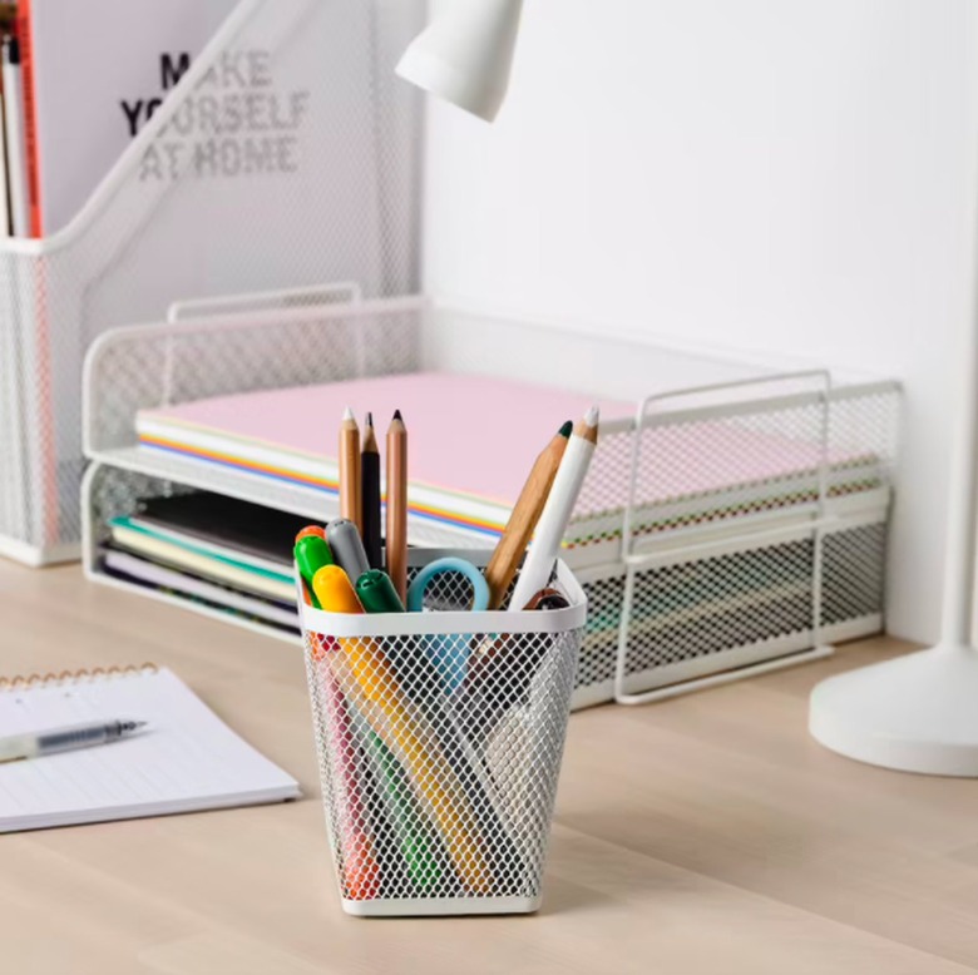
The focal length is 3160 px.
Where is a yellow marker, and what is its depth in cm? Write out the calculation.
Pixel: (408, 733)
Edges: (320, 570), (488, 891)
Apparent span = √((488 − 320)² + (891 − 570)²) = 362 px
Physical span ≈ 11.8 cm
Distance = focal length × physical span / apparent span = 3160 × 11.8 / 362 = 103.0 cm
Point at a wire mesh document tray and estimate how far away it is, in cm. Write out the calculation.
Pixel: (648, 515)
Edges: (90, 365), (880, 547)
Apparent span = √((880 − 90)² + (547 − 365)²) = 811 px
Physical span ≈ 35.5 cm
Distance = focal length × physical span / apparent span = 3160 × 35.5 / 811 = 138.3 cm
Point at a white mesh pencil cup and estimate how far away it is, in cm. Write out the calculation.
Pixel: (443, 747)
Edges: (423, 912), (468, 554)
Apparent span = √((468 − 423)² + (912 − 554)²) = 361 px
Physical span ≈ 11.9 cm
Distance = focal length × physical span / apparent span = 3160 × 11.9 / 361 = 104.2 cm
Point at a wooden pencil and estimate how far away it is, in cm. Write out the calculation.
Pixel: (557, 511)
Edges: (519, 609), (597, 409)
Apparent span = √((597 − 519)² + (609 − 409)²) = 215 px
Physical span ≈ 7.2 cm
Distance = focal length × physical span / apparent span = 3160 × 7.2 / 215 = 105.8 cm
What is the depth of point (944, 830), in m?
1.145
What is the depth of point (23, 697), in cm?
123.8
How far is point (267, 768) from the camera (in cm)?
116.9
